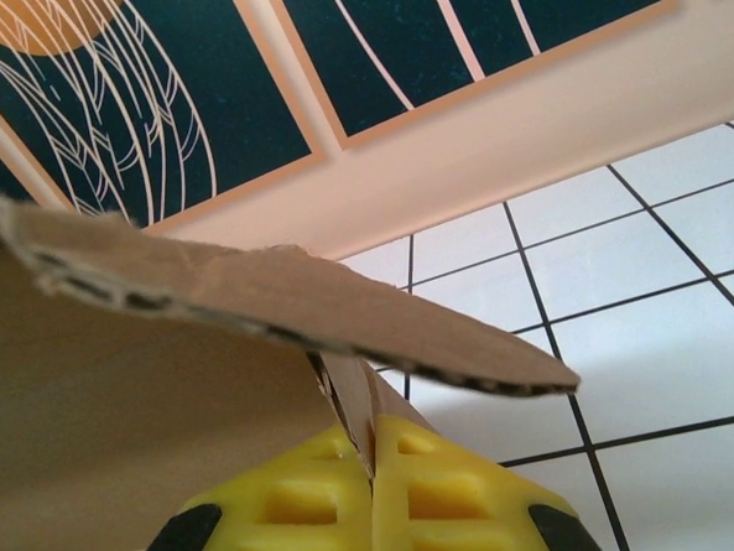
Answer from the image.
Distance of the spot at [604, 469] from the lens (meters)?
I'd say 0.230 m.
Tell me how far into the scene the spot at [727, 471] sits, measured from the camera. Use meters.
The depth is 0.208 m.
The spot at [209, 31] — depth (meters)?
0.474 m.
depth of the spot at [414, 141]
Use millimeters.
It's 509 mm away.
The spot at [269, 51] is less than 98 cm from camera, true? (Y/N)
Y
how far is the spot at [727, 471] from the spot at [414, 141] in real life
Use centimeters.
~38.9 cm
